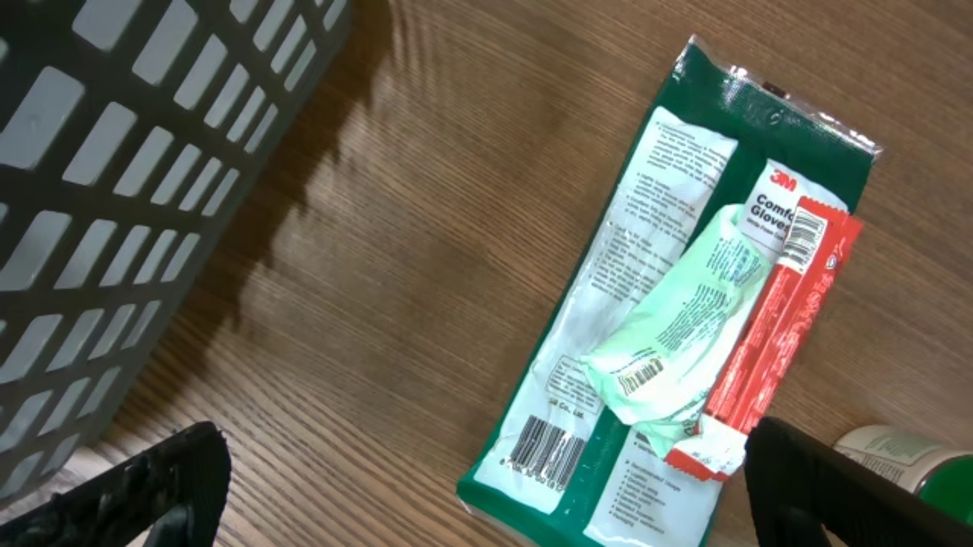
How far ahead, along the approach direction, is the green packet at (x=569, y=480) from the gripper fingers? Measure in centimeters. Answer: around 12 cm
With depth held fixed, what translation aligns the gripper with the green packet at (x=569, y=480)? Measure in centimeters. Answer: 4 cm to the right, 15 cm down
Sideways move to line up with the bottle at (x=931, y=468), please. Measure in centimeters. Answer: 21 cm to the right
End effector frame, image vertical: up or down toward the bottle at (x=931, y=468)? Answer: down
